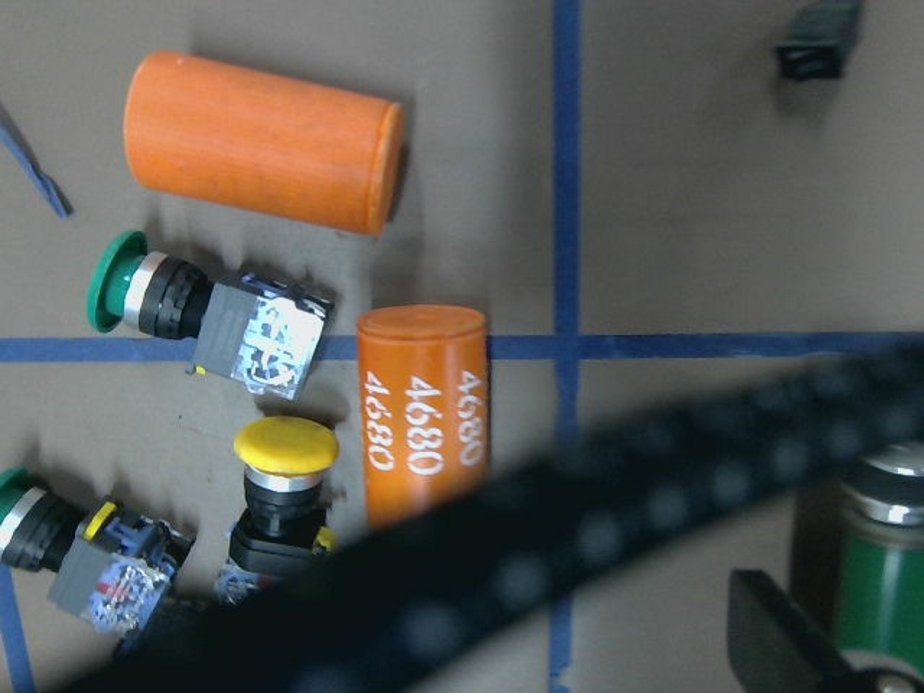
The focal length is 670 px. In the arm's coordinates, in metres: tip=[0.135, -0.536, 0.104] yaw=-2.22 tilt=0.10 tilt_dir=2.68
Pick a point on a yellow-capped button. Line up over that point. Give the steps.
Yellow-capped button: at (275, 443)
Where the gripper would land: (492, 428)
Offset right in the image ≈ -0.081 m
Offset up in the image ≈ 0.005 m (measured in the arm's xy plane; from this camera angle, the point appears below the landing spot)
Image right, in the arm's axes = (cos(yaw), sin(yaw)) = (cos(-2.22), sin(-2.22)) = (-0.605, -0.797)
Image up, in the arm's axes = (-sin(yaw), cos(yaw)) = (0.797, -0.605)
Move = offset right · image right + offset up · image up = -0.081 · (-0.605, -0.797) + 0.005 · (0.797, -0.605) = (0.053, 0.062) m
New position = tip + move = (0.135, -0.536) + (0.053, 0.062) = (0.188, -0.474) m
Distance to move = √(0.053² + 0.062²) = 0.082 m
Already lined up (within 0.02 m)? 0.082 ≥ 0.02, so no
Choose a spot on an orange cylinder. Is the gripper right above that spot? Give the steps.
Orange cylinder: at (233, 136)
Where the gripper would land: (492, 428)
Offset right in the image ≈ -0.080 m
Offset up in the image ≈ 0.112 m
Image right, in the arm's axes = (cos(yaw), sin(yaw)) = (cos(-2.22), sin(-2.22)) = (-0.605, -0.797)
Image up, in the arm's axes = (-sin(yaw), cos(yaw)) = (0.797, -0.605)
Move = offset right · image right + offset up · image up = -0.080 · (-0.605, -0.797) + 0.112 · (0.797, -0.605) = (0.138, -0.004) m
New position = tip + move = (0.135, -0.536) + (0.138, -0.004) = (0.273, -0.540) m
Distance to move = √(0.138² + (-0.004)²) = 0.138 m
Lined up (within 0.02 m)? 0.138 ≥ 0.02, so no
